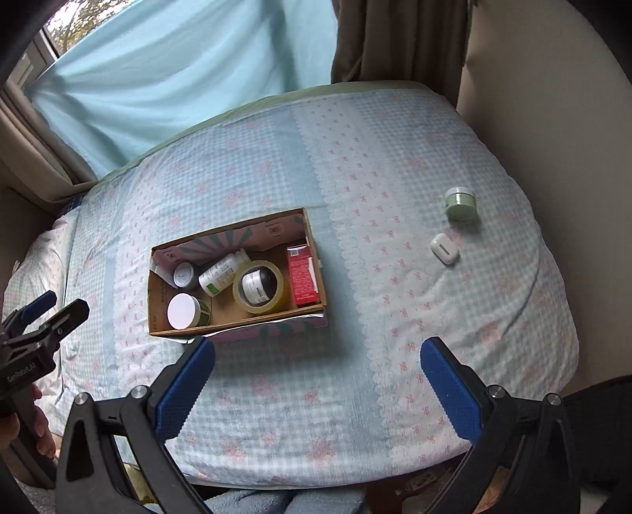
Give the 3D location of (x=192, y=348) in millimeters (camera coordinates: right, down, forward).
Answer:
(-56, 35, 96)

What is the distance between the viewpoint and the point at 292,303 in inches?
16.74

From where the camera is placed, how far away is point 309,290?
39.7cm

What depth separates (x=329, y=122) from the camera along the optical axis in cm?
57.0

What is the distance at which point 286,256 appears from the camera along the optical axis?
0.457 m

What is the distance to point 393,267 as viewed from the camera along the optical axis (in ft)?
1.421

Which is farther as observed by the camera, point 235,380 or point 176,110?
point 176,110

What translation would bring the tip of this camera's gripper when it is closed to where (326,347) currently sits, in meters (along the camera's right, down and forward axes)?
(0.016, 0.094, 0.270)

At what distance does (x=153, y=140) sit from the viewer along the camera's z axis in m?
0.828

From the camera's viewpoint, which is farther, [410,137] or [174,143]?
[174,143]

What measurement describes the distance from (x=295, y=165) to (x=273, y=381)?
18.20 inches

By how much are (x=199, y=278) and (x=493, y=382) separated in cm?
58.7

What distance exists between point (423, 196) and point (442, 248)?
13.0 centimetres

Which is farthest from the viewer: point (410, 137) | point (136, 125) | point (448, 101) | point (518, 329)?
point (136, 125)

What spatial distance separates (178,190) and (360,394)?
653 millimetres

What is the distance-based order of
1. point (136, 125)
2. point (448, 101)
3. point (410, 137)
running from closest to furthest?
1. point (410, 137)
2. point (448, 101)
3. point (136, 125)

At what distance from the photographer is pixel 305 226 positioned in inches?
15.17

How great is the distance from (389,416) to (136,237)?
2.408 ft

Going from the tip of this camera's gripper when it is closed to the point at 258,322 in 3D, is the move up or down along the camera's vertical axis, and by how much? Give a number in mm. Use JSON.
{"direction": "down", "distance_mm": 36}

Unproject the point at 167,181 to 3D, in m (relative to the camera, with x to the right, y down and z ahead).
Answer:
(-0.439, -0.264, 0.583)

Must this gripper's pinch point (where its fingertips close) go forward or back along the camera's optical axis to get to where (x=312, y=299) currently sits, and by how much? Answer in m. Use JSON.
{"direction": "forward", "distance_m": 0.262}

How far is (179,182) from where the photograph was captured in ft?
1.878

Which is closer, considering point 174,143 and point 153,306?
point 153,306

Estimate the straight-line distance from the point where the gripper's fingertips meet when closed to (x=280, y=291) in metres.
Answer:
0.278

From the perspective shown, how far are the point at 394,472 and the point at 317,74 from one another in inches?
50.01

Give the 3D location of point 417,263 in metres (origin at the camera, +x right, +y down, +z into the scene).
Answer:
(0.191, -0.014, 0.430)

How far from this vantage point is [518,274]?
0.379m
